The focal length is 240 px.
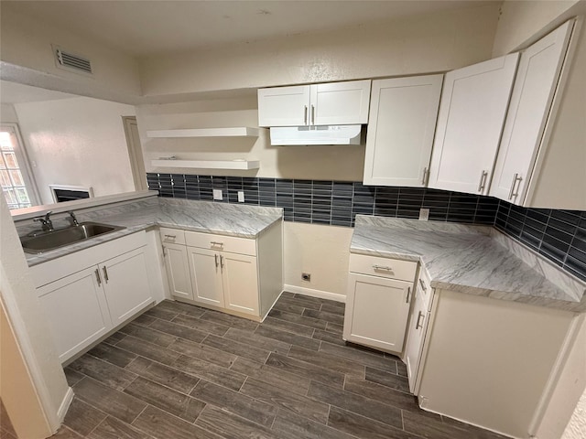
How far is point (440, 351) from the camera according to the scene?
4.55ft

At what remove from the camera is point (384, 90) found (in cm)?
168

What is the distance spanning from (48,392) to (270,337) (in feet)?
4.55

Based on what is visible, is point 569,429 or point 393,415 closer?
point 569,429

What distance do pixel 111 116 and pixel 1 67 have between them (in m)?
2.05

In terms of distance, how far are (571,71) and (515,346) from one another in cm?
130

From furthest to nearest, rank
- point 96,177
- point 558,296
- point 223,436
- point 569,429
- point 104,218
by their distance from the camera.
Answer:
point 96,177 → point 104,218 → point 223,436 → point 558,296 → point 569,429

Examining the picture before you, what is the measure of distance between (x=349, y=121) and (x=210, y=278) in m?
1.85

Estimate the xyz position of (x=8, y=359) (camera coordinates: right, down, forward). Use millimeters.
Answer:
(-1411, 697, 1169)

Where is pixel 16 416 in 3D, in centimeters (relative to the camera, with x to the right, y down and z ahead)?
(-148, 105, 126)

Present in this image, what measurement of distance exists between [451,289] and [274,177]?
1.77 metres

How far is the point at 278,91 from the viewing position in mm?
1896

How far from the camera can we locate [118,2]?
4.69 ft

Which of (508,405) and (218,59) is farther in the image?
(218,59)

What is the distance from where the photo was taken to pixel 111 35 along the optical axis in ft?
6.02

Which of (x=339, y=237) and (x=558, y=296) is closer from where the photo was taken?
(x=558, y=296)

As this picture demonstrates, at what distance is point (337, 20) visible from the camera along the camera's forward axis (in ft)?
5.30

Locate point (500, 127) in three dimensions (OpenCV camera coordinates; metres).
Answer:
(1.16, -0.52, 1.32)

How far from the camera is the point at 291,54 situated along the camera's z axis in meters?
1.83

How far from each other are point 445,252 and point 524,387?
2.58 ft

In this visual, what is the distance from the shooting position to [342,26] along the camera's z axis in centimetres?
168

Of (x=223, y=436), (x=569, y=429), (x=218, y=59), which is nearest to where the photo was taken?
(x=569, y=429)

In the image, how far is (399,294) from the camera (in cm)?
167
